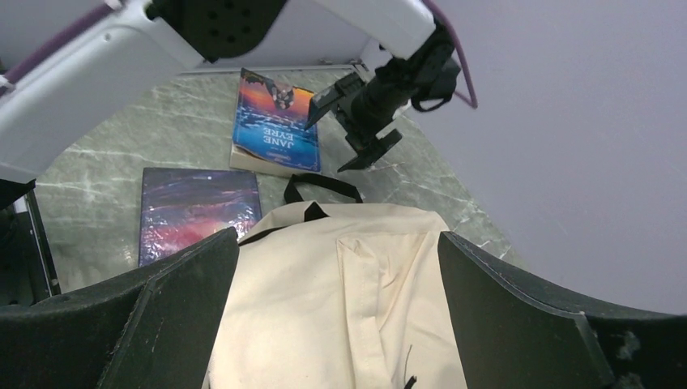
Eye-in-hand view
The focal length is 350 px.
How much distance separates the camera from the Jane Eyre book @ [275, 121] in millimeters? 608mm
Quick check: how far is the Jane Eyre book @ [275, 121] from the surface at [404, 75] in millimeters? 264mm
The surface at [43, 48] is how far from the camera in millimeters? 259mm
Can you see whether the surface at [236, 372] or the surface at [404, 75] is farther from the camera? the surface at [404, 75]
